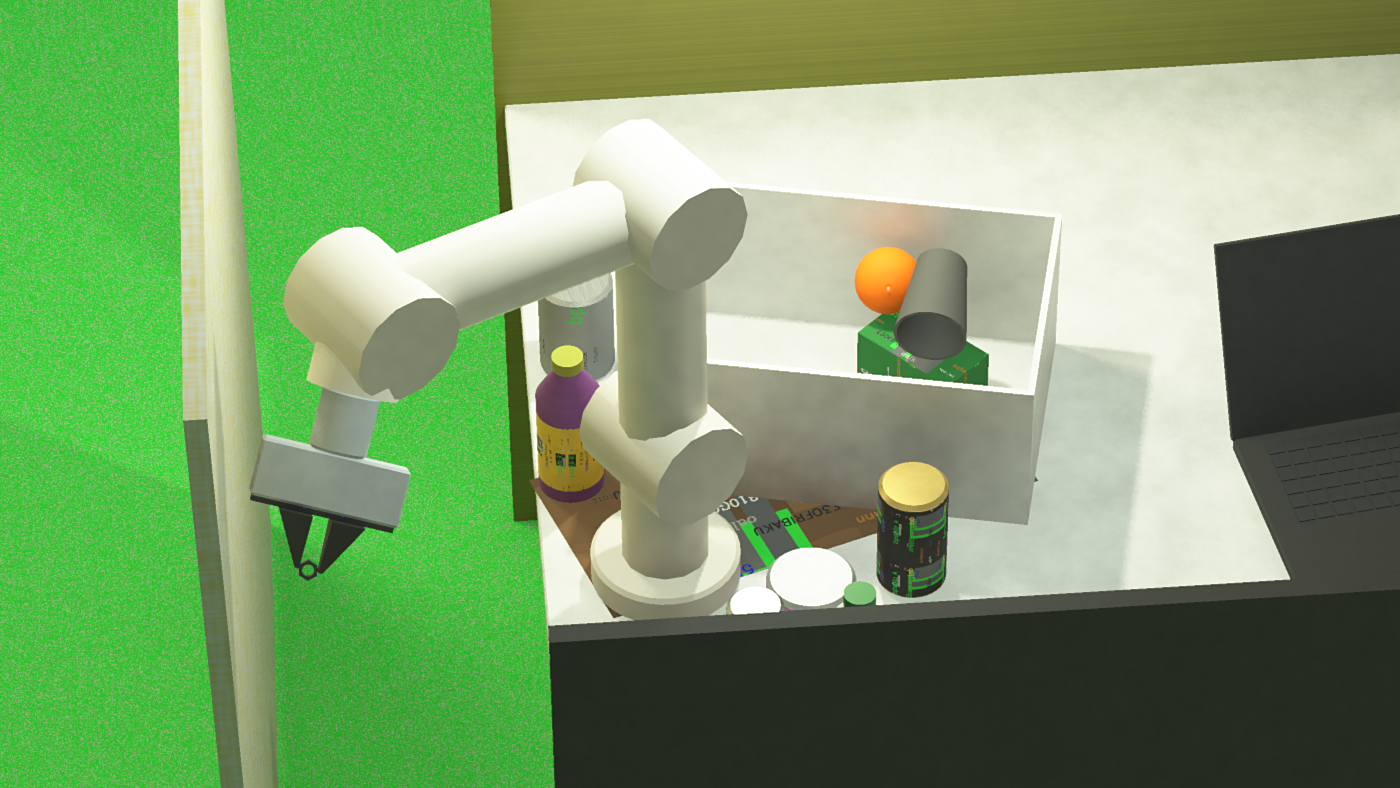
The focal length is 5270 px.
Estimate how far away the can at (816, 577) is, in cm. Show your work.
Real span ~ 8.4 cm
Edge pixels: (766, 581), (855, 575)
Span in the image = sqrt((855 - 766)**2 + (581 - 575)**2) = 89 px
Depth = focal length * real span / span in the image = 5270 * 8.4 / 89 = 497.4 cm
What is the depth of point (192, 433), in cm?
435.0
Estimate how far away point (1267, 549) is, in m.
5.01
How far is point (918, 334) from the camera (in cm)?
507.9
